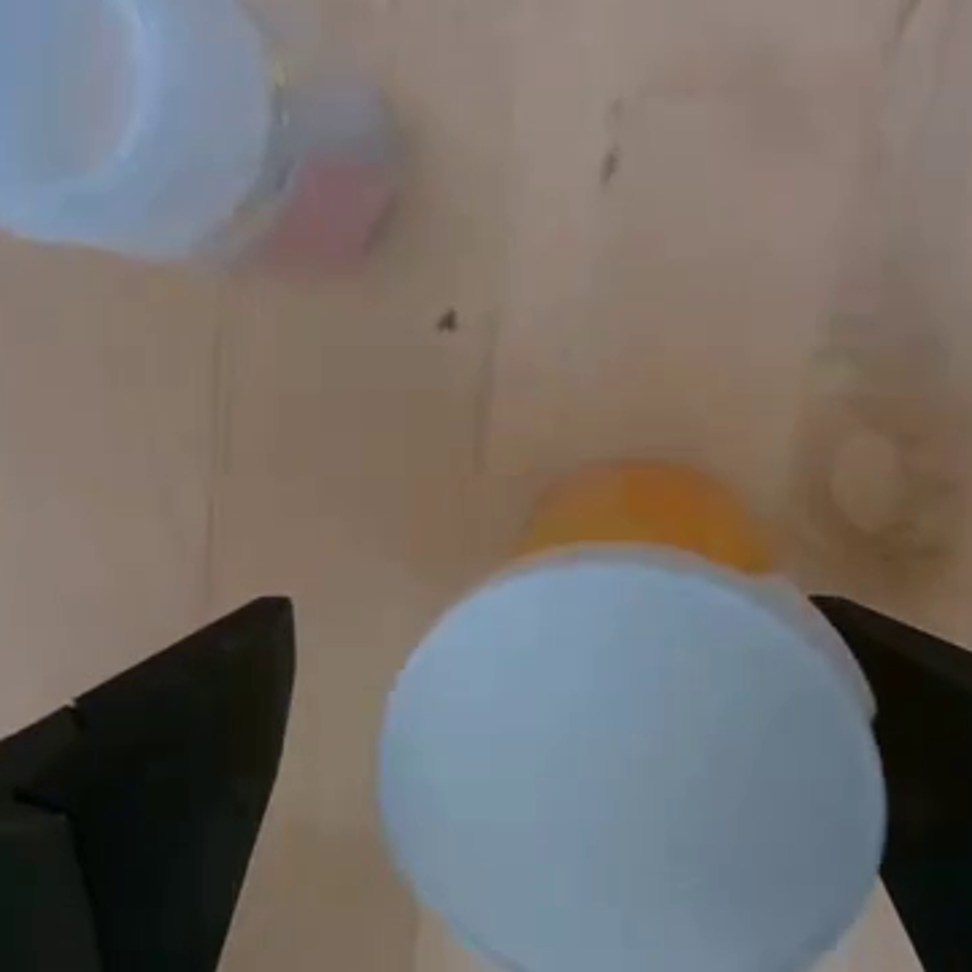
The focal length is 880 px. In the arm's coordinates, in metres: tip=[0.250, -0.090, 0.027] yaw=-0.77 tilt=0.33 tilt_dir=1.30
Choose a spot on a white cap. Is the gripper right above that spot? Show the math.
White cap: pixel (630, 760)
Spot straight below the gripper: (536, 648)
Error right in the image ≈ 0.011 m
Error up in the image ≈ -0.002 m
Image right, in the arm's axes = (cos(yaw), sin(yaw)) = (cos(-0.77), sin(-0.77)) = (0.718, -0.696)
Image up, in the arm's axes = (-sin(yaw), cos(yaw)) = (0.696, 0.718)
Move = error right × image right + error up × image up = 0.011 × (0.718, -0.696) + (-0.002) × (0.696, 0.718) = (0.007, -0.009) m
New position = tip + move = (0.250, -0.090) + (0.007, -0.009) = (0.257, -0.099) m
Length of the move = √(0.007² + (-0.009)²) = 0.011 m
Lined up (within 0.02 m)? 0.011 < 0.02, so yes
